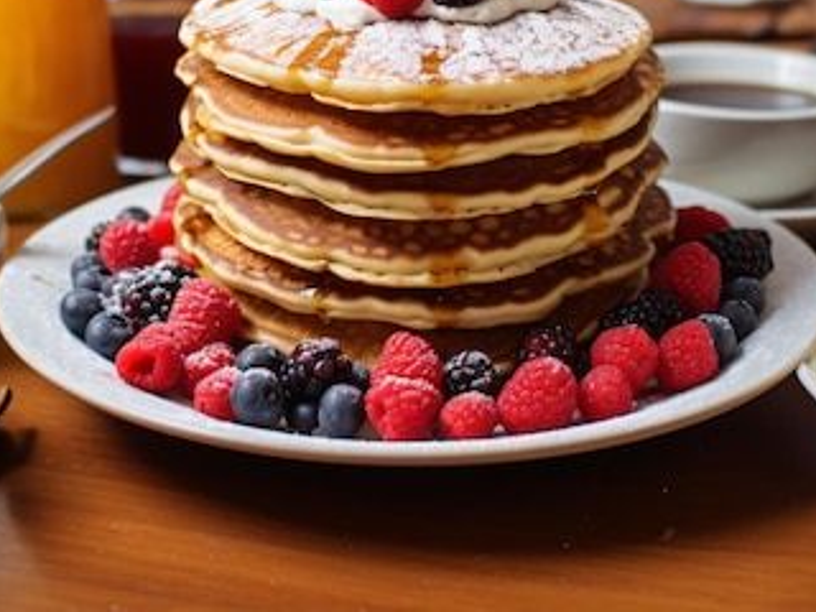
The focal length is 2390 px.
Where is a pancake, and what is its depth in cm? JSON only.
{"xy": [409, 128], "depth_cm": 70.1}
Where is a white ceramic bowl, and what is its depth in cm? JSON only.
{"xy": [758, 131], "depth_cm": 83.7}
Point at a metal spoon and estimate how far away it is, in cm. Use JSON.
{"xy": [24, 172], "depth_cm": 80.3}
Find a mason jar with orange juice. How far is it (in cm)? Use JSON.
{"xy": [24, 1], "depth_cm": 88.6}
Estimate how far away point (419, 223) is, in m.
0.712
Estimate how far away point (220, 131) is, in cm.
72.3
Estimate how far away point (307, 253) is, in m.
0.707
